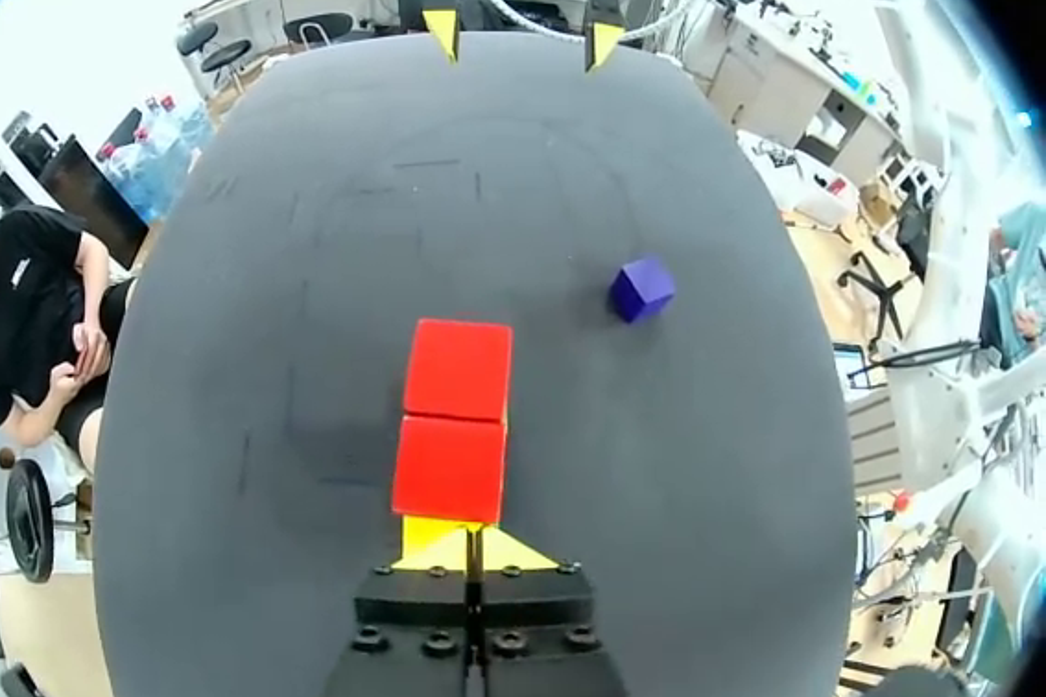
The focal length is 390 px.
The width across the red cube seen at [449, 474] works out to 3 centimetres.
Between the purple cube seen at [642, 290] and the red cube seen at [449, 474], the greater distance from the camera belongs to the purple cube.
The red cube seen at [449, 474] and the purple cube seen at [642, 290] are 19 centimetres apart.
